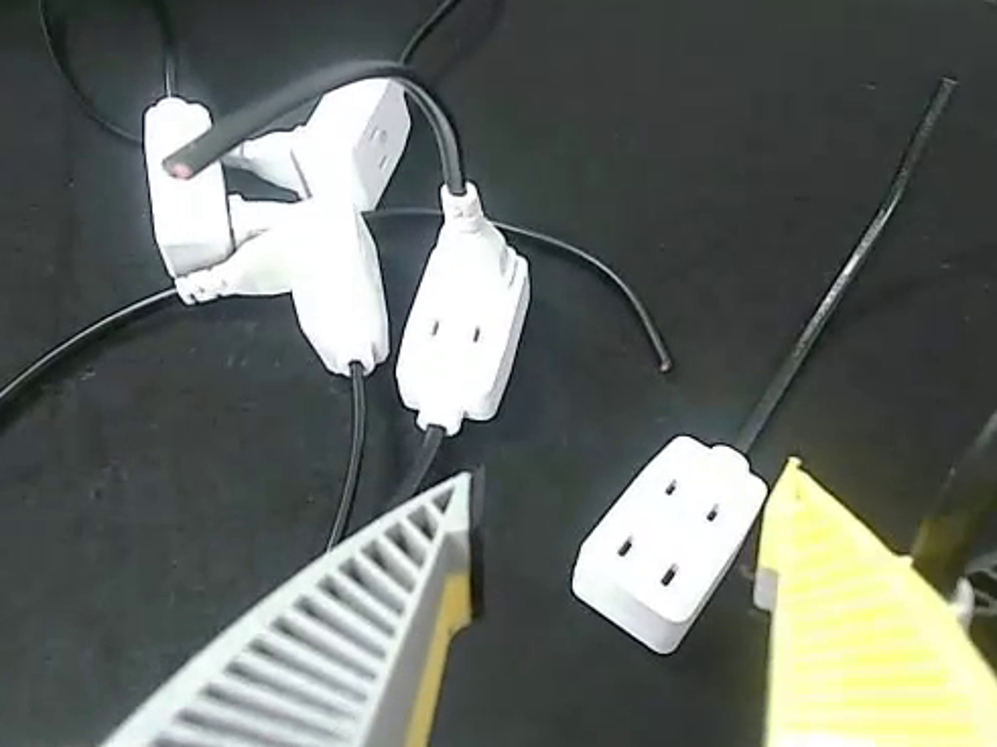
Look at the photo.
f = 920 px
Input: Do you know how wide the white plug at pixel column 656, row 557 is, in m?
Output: 0.030 metres
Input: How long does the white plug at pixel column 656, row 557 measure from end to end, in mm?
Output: 53 millimetres
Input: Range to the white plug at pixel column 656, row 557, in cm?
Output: 21.8 centimetres
